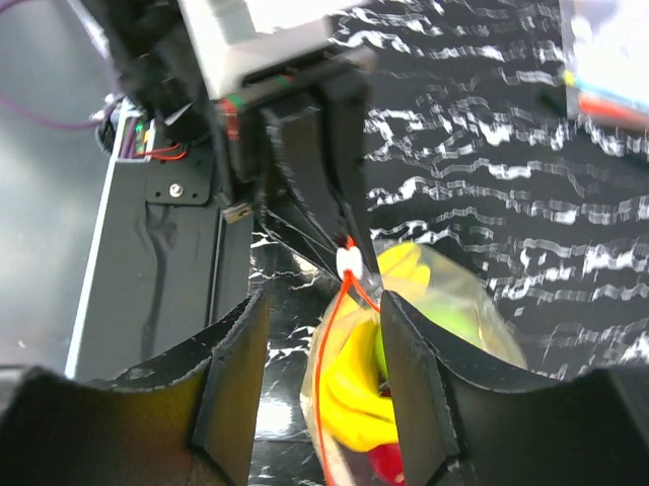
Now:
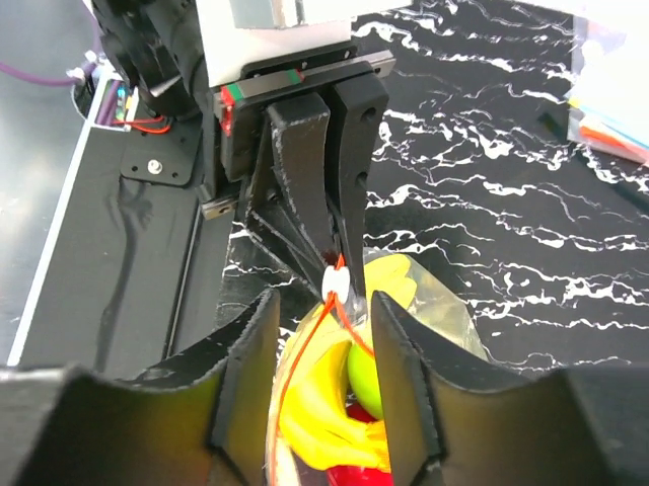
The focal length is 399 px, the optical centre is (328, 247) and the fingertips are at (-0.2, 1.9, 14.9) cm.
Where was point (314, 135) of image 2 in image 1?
[308, 128]
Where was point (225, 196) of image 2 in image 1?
[242, 201]
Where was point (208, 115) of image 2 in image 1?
[215, 126]
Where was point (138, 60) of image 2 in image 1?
[152, 94]
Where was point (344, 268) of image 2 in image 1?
[354, 248]
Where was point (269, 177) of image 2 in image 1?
[275, 174]
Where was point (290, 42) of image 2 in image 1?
[276, 53]
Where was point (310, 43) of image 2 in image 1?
[294, 52]
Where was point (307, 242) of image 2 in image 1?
[318, 228]
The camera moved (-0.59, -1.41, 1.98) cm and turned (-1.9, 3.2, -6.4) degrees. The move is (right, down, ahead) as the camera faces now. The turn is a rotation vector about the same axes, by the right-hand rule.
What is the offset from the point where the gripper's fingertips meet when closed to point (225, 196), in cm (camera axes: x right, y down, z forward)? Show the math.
Match in image 1: (242, 201)
Lens distortion: small
Corrected for the turn = (242, 201) rotated by (1.9, -3.2, 6.4) degrees = (224, 176)
Shift in y = 176 - 196 = -20 px
Pixels from centre = 176 - 247 = -71 px
Depth = (focal length × move down - pixels from centre × move ahead) / shift = (399 × (-1.41) - (-71) × 1.98) / (-20) = (-562.59 - (-140.58)) / (-20) = -422.01 / (-20) = 21.1 cm
Right of the camera = (x - centre x) × depth / focal length = (225 - 328) × 21.1 / 399 = -5.4 cm
Down from the camera = (y - centre y) × depth / focal length = (196 - 247) × 21.1 / 399 = -2.7 cm
From the fingertips = (right, down, depth) - fingertips = (-5.4, -2.7, 21.1) - (-0.2, 1.9, 14.9) = (-5.2, -4.6, 6.2) cm
If I closed now, would that point be between the fingertips? no
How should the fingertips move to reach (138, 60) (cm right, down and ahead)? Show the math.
Match in image 1: (152, 94)
Lens distortion: small
Corrected for the turn = (152, 94) rotated by (1.9, -3.2, 6.4) degrees = (142, 54)
Shift in y = 54 - 60 = -6 px, too small to triangulate
Depth ≈ 29.9 cm
Right of the camera ≈ -14.5 cm
Down from the camera ≈ -14.3 cm
From the fingertips = (right, down, depth) - fingertips = (-14.5, -14.3, 29.9) - (-0.2, 1.9, 14.9) = (-14.3, -16.2, 15.0) cm
If I closed now, would that point be between the fingertips? no
